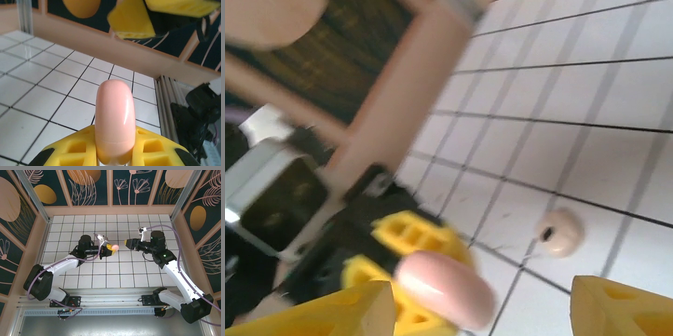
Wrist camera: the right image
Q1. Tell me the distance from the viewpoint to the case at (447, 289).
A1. 15.3 cm

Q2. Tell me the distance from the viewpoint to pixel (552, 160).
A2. 48.3 cm

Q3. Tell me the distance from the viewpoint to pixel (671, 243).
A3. 32.9 cm

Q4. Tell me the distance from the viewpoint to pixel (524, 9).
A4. 71.9 cm

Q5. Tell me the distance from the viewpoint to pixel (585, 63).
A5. 52.2 cm

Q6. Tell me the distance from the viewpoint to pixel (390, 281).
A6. 18.5 cm

